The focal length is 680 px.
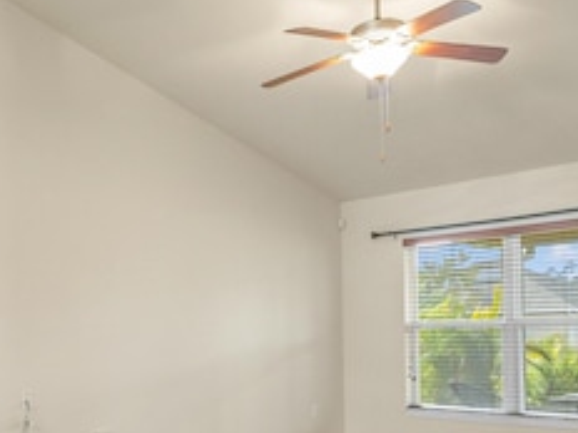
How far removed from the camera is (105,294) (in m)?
4.57

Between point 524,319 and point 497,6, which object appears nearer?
point 497,6

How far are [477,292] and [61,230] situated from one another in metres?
3.53

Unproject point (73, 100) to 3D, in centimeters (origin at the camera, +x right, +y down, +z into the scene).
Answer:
(-147, -76, 463)

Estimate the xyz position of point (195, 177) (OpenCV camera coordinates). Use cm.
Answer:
(-76, -28, 540)

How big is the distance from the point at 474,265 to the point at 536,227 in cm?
60

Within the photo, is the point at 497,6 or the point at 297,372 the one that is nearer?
the point at 497,6

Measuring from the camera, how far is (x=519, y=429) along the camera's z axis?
5509 mm

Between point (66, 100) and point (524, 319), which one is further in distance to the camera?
point (524, 319)

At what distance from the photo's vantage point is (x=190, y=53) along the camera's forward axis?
15.5ft

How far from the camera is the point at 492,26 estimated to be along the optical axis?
4.16 meters

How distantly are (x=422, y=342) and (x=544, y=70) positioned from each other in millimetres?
2628

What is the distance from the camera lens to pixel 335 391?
6377 mm

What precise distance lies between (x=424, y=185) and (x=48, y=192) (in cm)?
328

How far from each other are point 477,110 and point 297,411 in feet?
9.31

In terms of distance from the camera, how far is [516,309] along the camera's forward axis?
578 cm

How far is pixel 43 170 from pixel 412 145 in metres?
2.80

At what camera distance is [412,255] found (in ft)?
20.9

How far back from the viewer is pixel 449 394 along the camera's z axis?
19.8 feet

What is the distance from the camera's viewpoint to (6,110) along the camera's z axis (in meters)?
4.23

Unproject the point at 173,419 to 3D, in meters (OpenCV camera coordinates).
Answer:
(-0.88, 1.52, 4.85)
